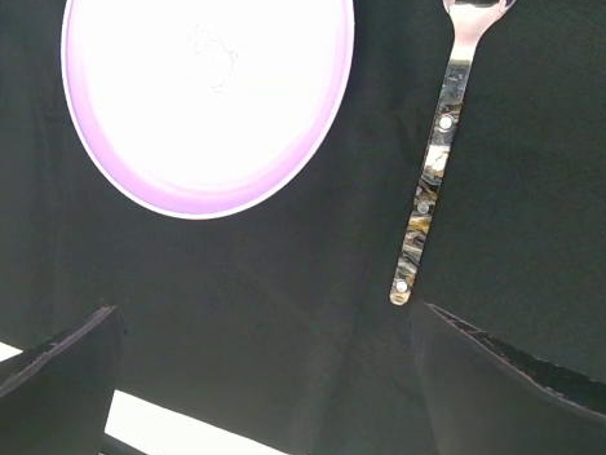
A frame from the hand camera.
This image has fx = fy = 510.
What's the depth to the point at (328,49)?
around 30.1 centimeters

depth of the point at (525,387)
around 8.6 centimeters

How much further from the lens than the point at (443,202) is the point at (91,85)?
around 5.7 centimeters

